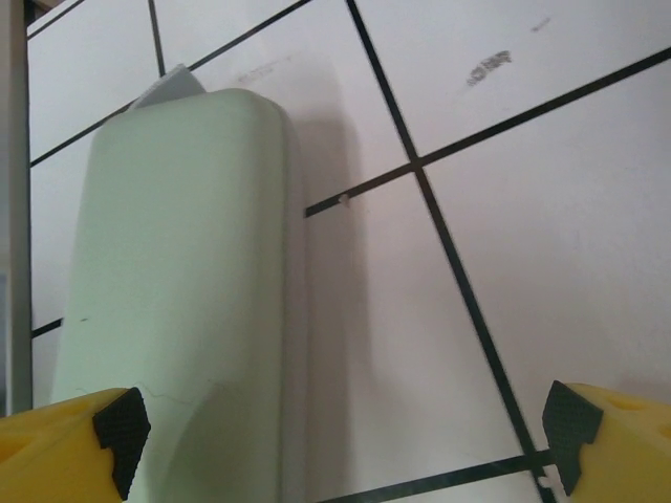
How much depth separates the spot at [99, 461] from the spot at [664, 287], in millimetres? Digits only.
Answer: 36
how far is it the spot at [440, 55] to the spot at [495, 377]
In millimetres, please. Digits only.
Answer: 117
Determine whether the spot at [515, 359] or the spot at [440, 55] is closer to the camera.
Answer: spot at [515, 359]
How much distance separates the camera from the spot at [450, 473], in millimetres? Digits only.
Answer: 122
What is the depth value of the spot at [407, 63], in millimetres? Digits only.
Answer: 160
